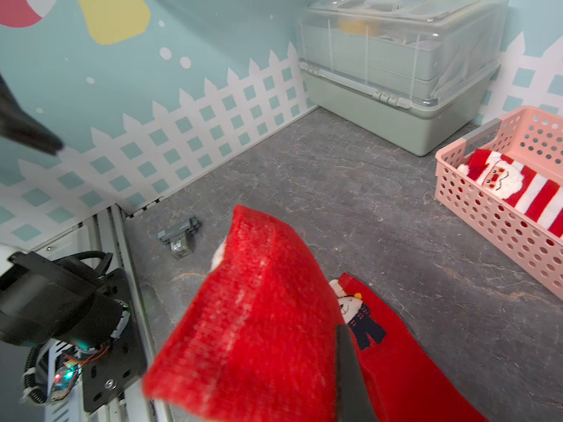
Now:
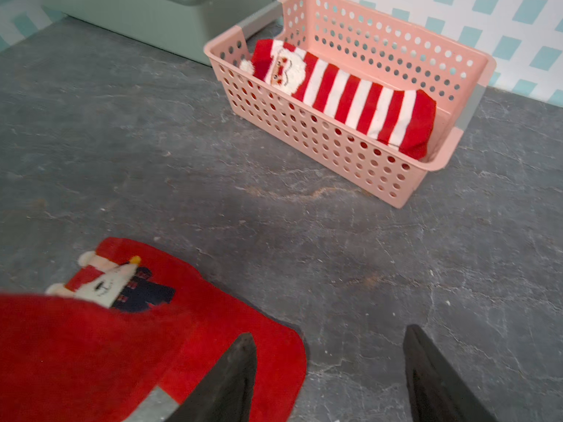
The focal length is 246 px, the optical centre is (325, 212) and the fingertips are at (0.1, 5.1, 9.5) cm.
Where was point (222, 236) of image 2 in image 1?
[421, 302]
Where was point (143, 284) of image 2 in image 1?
[366, 317]
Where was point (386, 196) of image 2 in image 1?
out of view
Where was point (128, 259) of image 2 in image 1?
[353, 293]
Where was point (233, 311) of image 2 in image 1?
[433, 375]
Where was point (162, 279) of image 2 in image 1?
[377, 319]
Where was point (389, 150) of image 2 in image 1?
out of view
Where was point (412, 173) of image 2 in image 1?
out of view
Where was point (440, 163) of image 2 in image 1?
out of view
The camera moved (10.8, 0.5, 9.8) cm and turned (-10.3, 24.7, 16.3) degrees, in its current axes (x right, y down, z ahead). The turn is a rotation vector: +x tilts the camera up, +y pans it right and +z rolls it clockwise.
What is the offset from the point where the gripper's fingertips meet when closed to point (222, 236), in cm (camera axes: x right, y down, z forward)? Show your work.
In image 1: (421, 302)
Lens distortion: small
Without the rotation = (421, 302) rotated by (10.3, -24.7, -16.3) degrees = (323, 237)
Shift in x = 323 − 222 = 101 px
Pixels from centre = 323 − 325 = -2 px
Depth = (focal length × move right − pixels from centre × move ahead) ÷ shift = (246 × 10.8 − (-2) × 9.8) ÷ 101 = (2656.8 − (-19.6)) ÷ 101 = 2676.4 ÷ 101 = 26.5 cm
Right of the camera = (x − centre x) × depth ÷ focal length = (222 − 325) × 26.5 ÷ 246 = -11.1 cm
Down from the camera = (y − centre y) × depth ÷ focal length = (236 − 212) × 26.5 ÷ 246 = 2.6 cm
Offset = (right, down, depth) − fingertips = (-11.1, 2.6, 26.5) − (0.1, 5.1, 9.5) = (-11.2, -2.5, 17.0) cm
Between the fingers? no
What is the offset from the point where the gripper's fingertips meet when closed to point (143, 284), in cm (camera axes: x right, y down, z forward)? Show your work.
In image 1: (366, 317)
Lens distortion: small
Without the rotation = (366, 317) rotated by (10.3, -24.7, -16.3) degrees = (281, 268)
Shift in x = 281 − 143 = 138 px
Pixels from centre = 281 − 325 = -44 px
Depth = (focal length × move right − pixels from centre × move ahead) ÷ shift = (246 × 10.8 − (-44) × 9.8) ÷ 138 = (2656.8 − (-431.2)) ÷ 138 = 3088 ÷ 138 = 22.4 cm
Right of the camera ≈ -16.6 cm
Down from the camera ≈ 6.1 cm
Offset = (right, down, depth) − fingertips = (-16.6, 6.1, 22.4) − (0.1, 5.1, 9.5) = (-16.7, 1.0, 12.9) cm
Between the fingers? no
